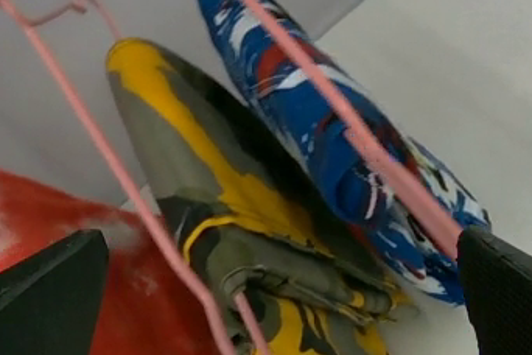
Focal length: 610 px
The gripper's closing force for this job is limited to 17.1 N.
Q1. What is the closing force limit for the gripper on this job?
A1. The closing force is limited to 17.1 N.

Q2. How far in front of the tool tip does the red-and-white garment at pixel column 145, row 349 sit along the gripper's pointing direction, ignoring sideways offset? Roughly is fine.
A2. 0.08 m

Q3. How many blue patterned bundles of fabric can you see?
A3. Just one

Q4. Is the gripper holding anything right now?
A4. Nothing that can be clearly seen

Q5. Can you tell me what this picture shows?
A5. Folded fabric items, one with a yellow and olive camouflage pattern, one blue patterned and one red, sit among pink wire-like bars, with dark gripper fingers at the edges.

